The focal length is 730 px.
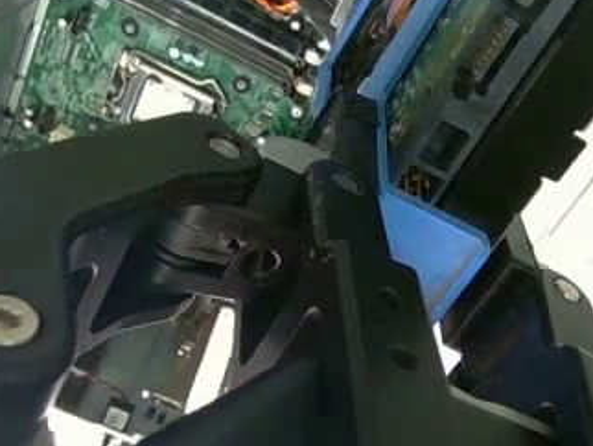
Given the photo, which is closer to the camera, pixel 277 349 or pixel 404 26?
pixel 277 349

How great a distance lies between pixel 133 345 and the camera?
48.6 cm

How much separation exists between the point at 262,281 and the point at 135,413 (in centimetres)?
35.1

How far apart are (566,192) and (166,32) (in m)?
0.29

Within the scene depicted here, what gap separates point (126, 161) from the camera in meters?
0.10

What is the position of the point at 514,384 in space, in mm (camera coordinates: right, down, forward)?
(35, 26, 114)

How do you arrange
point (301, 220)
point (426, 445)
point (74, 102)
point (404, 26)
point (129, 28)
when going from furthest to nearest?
1. point (74, 102)
2. point (129, 28)
3. point (404, 26)
4. point (301, 220)
5. point (426, 445)

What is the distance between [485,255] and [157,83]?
1.244 ft

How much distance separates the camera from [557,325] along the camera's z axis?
0.11 meters

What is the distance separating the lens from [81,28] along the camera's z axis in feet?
1.51

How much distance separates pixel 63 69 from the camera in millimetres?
480

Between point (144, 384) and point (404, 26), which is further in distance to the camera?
point (144, 384)

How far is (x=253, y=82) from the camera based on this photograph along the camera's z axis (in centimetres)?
46.4

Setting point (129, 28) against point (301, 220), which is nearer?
point (301, 220)

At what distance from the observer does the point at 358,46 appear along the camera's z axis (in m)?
0.19

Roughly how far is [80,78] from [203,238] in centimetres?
39.9

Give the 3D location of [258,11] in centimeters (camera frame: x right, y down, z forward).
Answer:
(-2.2, -12.5, 43.4)

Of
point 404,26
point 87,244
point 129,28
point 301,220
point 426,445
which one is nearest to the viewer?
point 426,445

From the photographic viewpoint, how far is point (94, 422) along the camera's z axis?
41.6 centimetres

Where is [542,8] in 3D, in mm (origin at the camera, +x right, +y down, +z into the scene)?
(38, -33, 109)

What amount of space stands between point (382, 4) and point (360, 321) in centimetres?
12.5

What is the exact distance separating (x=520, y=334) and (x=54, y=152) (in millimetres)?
78

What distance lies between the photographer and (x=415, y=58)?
14.6cm
